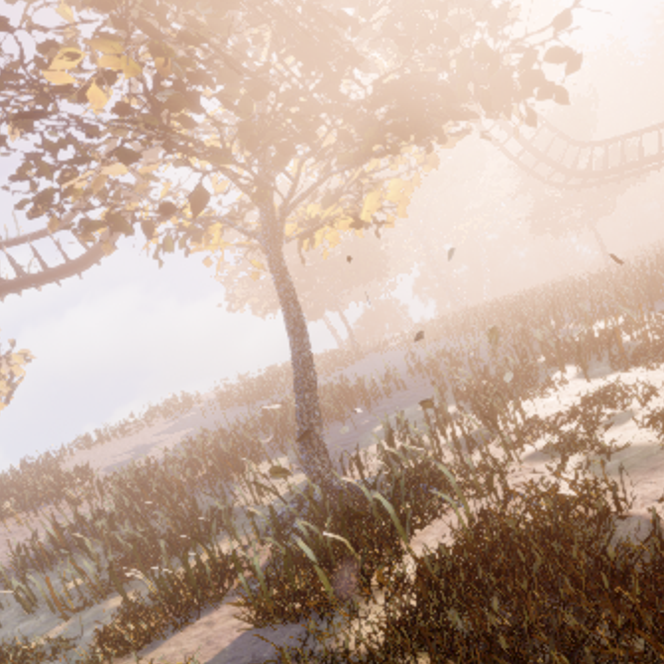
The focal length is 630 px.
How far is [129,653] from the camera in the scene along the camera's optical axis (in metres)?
9.52

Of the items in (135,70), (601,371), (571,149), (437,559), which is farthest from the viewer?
(571,149)

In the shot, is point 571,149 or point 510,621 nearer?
point 510,621

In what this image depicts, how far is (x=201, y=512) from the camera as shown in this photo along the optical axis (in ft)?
52.2

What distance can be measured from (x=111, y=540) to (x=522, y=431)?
38.4 ft

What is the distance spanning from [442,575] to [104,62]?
28.6 ft

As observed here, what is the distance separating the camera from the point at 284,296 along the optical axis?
1343 cm

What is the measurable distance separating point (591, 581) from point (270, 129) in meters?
8.19

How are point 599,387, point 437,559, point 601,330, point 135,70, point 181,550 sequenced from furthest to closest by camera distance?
point 601,330 → point 181,550 → point 599,387 → point 135,70 → point 437,559

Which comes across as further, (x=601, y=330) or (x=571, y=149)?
(x=571, y=149)

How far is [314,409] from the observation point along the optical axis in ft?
43.1

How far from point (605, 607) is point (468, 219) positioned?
205ft

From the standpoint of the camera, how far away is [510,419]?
44.8 ft

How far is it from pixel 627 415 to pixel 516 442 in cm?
213

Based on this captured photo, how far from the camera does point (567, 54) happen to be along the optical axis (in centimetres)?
1140

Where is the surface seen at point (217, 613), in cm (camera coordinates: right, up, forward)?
(-180, -447, 963)

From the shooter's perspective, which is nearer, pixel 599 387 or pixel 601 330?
pixel 599 387

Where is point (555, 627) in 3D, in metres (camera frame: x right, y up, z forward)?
(1.92, -2.52, 4.92)

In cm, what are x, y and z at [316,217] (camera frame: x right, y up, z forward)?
(-30, 269, 1651)

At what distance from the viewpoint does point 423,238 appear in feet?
182

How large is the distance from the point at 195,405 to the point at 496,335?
127 feet

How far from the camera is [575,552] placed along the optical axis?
574 cm

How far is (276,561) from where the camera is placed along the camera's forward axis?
10.8m
